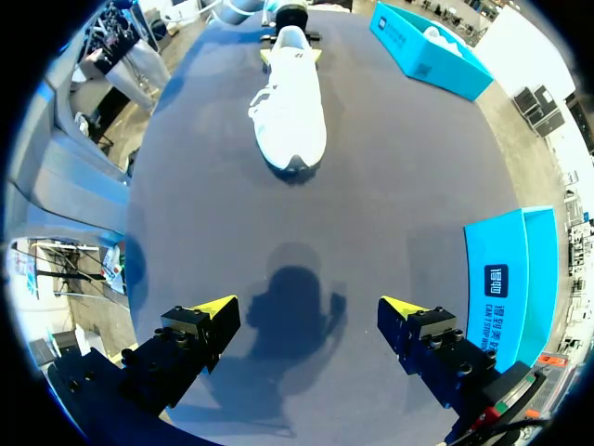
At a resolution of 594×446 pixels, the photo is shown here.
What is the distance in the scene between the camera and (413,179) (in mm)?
296

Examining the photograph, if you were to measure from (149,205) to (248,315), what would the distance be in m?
0.25

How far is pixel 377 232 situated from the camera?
275 mm

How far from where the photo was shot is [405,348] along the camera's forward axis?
0.232ft

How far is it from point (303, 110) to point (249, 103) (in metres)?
0.15

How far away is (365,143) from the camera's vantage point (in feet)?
0.99

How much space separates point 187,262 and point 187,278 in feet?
0.08

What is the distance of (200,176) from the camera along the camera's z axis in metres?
0.27

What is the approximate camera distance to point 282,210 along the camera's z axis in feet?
0.89

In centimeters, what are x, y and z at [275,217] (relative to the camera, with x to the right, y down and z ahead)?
(-4.8, -1.5, 27.0)

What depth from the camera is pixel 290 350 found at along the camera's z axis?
239 millimetres

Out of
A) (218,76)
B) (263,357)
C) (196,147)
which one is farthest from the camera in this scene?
(218,76)

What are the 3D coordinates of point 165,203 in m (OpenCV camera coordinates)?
(-0.242, -0.043, 0.261)

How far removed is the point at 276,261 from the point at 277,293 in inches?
1.71

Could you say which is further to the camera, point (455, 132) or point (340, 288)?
point (455, 132)

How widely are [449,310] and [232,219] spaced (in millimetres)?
395

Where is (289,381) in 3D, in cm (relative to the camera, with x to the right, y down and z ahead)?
(-3.1, 23.2, 22.9)

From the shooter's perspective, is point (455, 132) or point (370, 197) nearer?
point (370, 197)

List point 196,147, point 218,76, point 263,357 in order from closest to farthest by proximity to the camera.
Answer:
point 263,357
point 196,147
point 218,76

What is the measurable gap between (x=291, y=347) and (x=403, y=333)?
8.48 inches

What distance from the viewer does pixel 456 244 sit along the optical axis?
0.924ft

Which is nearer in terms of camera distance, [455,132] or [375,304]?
[375,304]

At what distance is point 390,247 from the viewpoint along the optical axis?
0.27 metres
